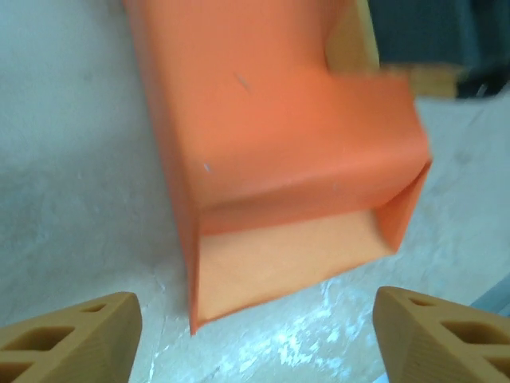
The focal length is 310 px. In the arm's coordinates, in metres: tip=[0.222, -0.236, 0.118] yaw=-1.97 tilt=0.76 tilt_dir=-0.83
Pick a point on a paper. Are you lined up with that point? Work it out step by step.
Paper: pixel (287, 136)
Spot straight below the gripper: (200, 284)
Error right in the picture ≈ 0.029 m
Error up in the picture ≈ 0.070 m
Picture right, in the arm's axes = (cos(yaw), sin(yaw)) = (cos(-1.97), sin(-1.97)) = (-0.389, -0.921)
Picture up, in the arm's axes = (-sin(yaw), cos(yaw)) = (0.921, -0.389)
Move = error right × picture right + error up × picture up = 0.029 × (-0.389, -0.921) + 0.070 × (0.921, -0.389) = (0.053, -0.054) m
Target = tip + move = (0.222, -0.236) + (0.053, -0.054) = (0.275, -0.290) m
Length of the move = √(0.053² + (-0.054)²) = 0.076 m
Lined up (within 0.02 m)? 0.076 ≥ 0.02, so no
